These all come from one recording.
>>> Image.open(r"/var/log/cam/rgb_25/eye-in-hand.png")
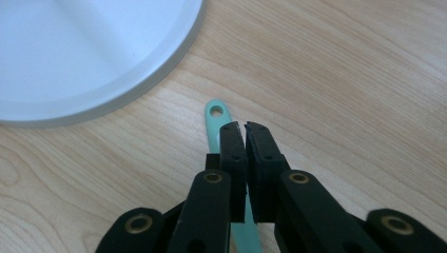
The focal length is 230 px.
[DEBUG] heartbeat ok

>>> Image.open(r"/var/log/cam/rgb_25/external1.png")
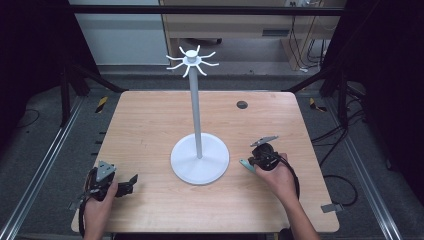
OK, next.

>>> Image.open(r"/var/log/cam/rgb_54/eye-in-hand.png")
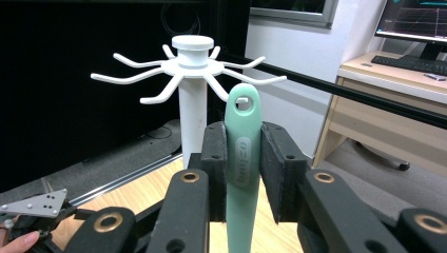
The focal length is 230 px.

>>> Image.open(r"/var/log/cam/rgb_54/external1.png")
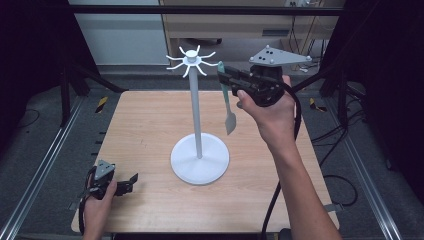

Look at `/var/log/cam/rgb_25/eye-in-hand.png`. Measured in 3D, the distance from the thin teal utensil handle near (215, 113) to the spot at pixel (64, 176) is 9.8 cm.
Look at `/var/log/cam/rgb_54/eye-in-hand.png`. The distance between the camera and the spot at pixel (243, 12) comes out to 136.7 cm.
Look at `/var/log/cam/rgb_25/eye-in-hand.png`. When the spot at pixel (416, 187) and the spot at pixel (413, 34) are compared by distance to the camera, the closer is the spot at pixel (416, 187).
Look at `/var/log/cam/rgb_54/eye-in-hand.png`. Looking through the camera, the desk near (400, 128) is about 119.2 cm away.
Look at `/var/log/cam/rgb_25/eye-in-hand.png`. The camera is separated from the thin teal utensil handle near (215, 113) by 14.7 cm.
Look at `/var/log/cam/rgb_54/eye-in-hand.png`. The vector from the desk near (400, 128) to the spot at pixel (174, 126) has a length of 157.8 cm.
